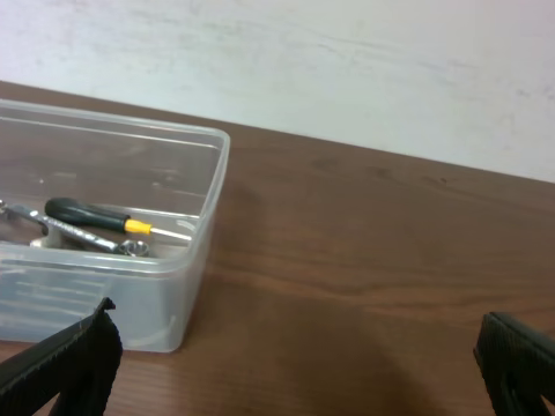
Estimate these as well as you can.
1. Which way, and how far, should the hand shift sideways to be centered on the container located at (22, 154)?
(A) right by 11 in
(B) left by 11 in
(B)
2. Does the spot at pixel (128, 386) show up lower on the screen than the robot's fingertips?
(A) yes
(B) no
(A)
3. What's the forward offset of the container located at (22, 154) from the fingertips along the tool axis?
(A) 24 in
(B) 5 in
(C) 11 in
(C)
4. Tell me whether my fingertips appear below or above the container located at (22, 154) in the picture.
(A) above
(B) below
(B)
